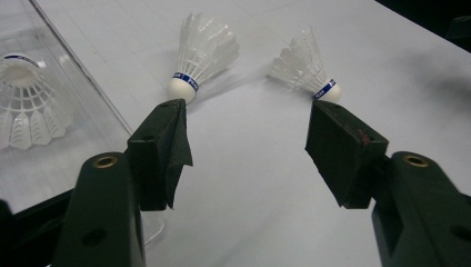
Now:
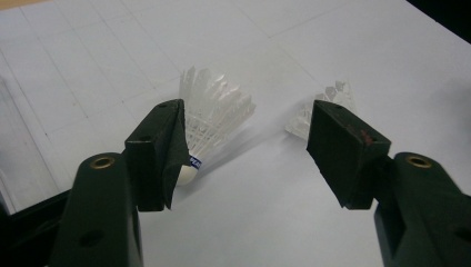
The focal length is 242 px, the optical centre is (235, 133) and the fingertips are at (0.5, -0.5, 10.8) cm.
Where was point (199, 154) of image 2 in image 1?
[197, 78]
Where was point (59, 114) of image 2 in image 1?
[83, 59]
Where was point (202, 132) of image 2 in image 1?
[199, 60]
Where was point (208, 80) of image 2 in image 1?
[202, 20]
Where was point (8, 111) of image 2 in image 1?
[45, 56]
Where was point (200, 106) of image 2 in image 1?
[196, 39]
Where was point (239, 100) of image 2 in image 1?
[226, 36]
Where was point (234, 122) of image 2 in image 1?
[223, 57]
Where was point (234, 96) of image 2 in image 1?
[223, 32]
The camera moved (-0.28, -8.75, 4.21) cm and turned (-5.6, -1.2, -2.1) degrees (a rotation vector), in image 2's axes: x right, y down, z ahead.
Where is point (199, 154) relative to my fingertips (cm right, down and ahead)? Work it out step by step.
Same point in image 1: (197, 78)
Lens distortion: small
Without the rotation = (197, 78) rotated by (5.6, 1.2, 2.1) degrees = (204, 51)
Shift in y = 51 - 154 = -103 px
Pixels from centre = 51 - 133 = -82 px
Depth = (focal length * move down - pixels from centre * move ahead) / shift = (242 * (-8.75) - (-82) * 4.21) / (-103) = (-2117.5 - (-345.22)) / (-103) = -1772.28 / (-103) = 17.2 cm
Right of the camera = (x - centre x) * depth / focal length = (199 - 235) * 17.2 / 242 = -2.6 cm
Down from the camera = (y - centre y) * depth / focal length = (154 - 133) * 17.2 / 242 = 1.5 cm
Offset = (right, down, depth) - fingertips = (-2.6, 1.5, 17.2) - (0.5, -0.5, 10.8) = (-3.1, 2.0, 6.4) cm
Between the fingers? no
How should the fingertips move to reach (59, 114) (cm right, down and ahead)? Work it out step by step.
Same point in image 1: (83, 59)
Lens distortion: small
Without the rotation = (83, 59) rotated by (5.6, 1.2, 2.1) degrees = (88, 28)
Shift in y = 28 - 114 = -86 px
Pixels from centre = 28 - 133 = -105 px
Depth = (focal length * move down - pixels from centre * move ahead) / shift = (242 * (-8.75) - (-105) * 4.21) / (-86) = (-2117.5 - (-442.05)) / (-86) = -1675.45 / (-86) = 19.5 cm
Right of the camera: about -14.4 cm
Down from the camera: about -1.6 cm
Offset = (right, down, depth) - fingertips = (-14.4, -1.6, 19.5) - (0.5, -0.5, 10.8) = (-14.9, -1.1, 8.7) cm
Between the fingers? no
